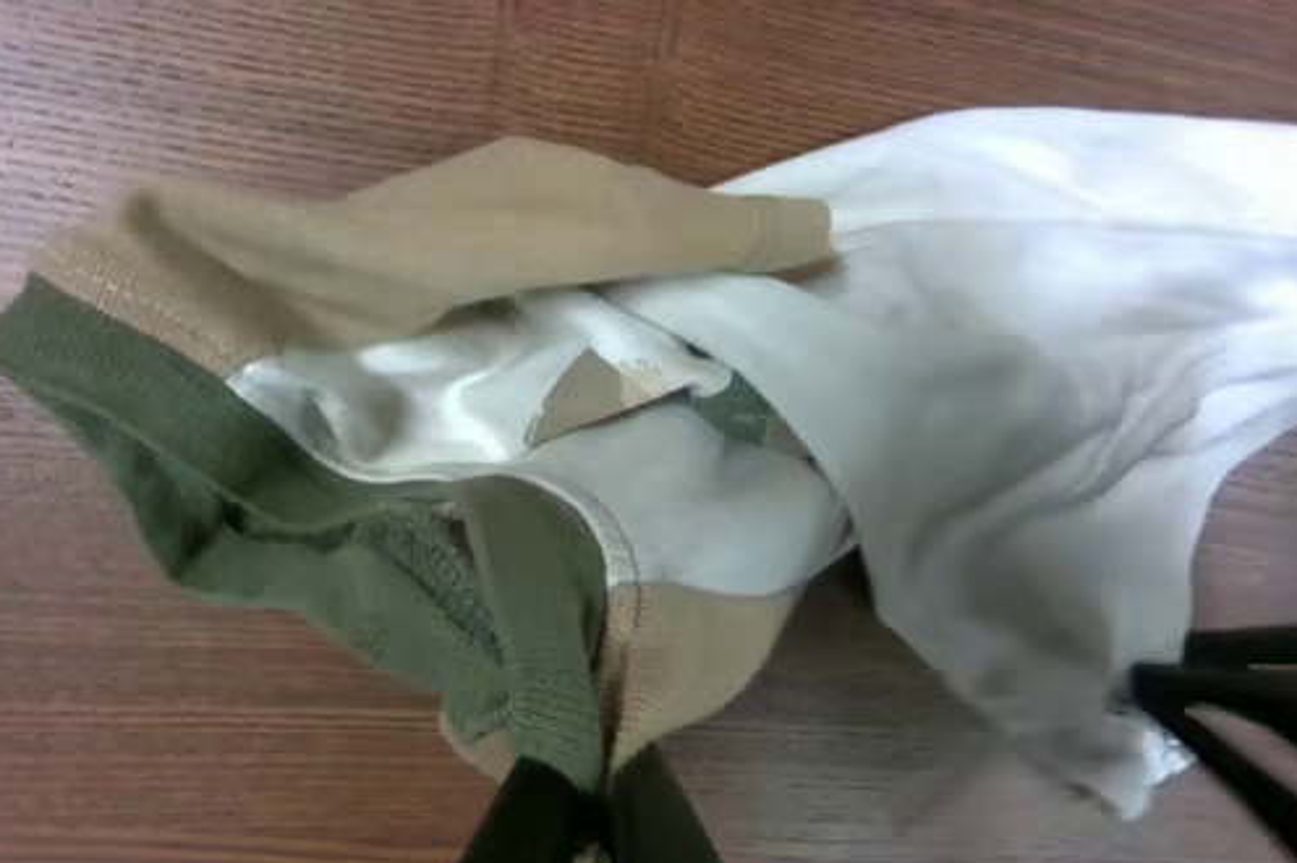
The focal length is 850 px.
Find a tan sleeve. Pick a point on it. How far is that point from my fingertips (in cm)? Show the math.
Where the fingertips would meet: pixel (591, 773), depth ≈ 9.5 cm
Tan sleeve: pixel (252, 275), depth ≈ 18.7 cm
Ahead = object depth - fingertip depth = 18.7 - 9.5 = 9.2 cm
Right of the fingertips ≈ -7.6 cm
Down from the fingertips ≈ -7.7 cm
Straight-line distance = √(ahead² + right² + down²) = √(9.2² + (-7.6)² + (-7.7)²) = 14.2 cm
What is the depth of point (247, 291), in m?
0.187
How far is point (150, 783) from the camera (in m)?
0.205
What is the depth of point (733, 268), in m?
0.203
